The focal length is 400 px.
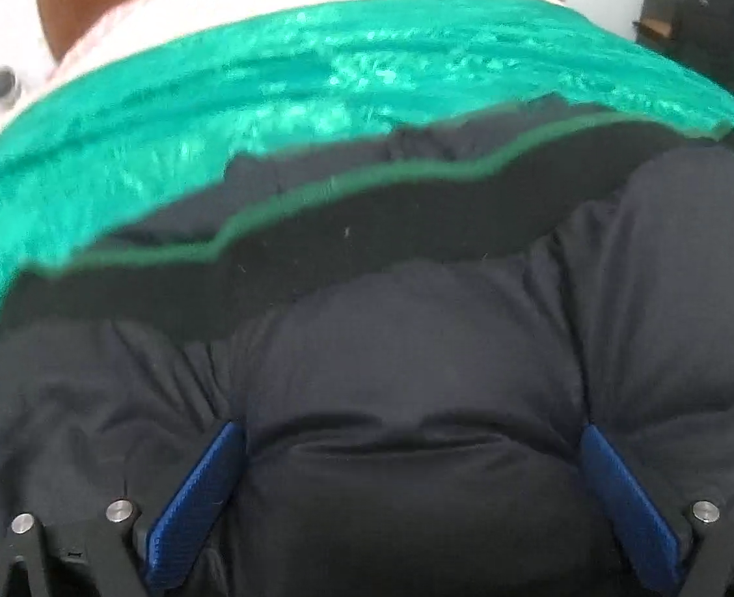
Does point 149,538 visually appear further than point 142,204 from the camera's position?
No

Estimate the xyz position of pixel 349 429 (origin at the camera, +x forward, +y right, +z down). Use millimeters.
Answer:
(102, -5, 34)

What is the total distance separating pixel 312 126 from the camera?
0.33m

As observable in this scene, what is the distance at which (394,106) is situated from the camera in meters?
0.34

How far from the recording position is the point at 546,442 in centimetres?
10.2

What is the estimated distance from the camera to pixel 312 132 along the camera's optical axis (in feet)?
1.07

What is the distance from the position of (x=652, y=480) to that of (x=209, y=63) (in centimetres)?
79.1

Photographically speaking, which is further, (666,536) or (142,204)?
(142,204)

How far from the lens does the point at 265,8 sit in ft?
2.88

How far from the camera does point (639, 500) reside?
2.54 inches

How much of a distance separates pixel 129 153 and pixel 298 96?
0.19 meters

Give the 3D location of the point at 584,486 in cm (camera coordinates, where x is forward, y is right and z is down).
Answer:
(9.0, 5.9, 5.2)

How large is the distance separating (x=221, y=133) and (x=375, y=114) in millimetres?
146

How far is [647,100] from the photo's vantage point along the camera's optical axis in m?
0.37

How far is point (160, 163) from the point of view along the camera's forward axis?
0.33m

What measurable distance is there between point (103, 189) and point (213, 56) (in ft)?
1.53

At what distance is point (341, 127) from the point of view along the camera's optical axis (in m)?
0.33

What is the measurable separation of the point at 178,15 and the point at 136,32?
152 mm

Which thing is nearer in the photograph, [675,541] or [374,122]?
[675,541]

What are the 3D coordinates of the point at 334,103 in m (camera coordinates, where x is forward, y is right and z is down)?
(0.352, -0.035, -0.185)

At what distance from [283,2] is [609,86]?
3.020 ft
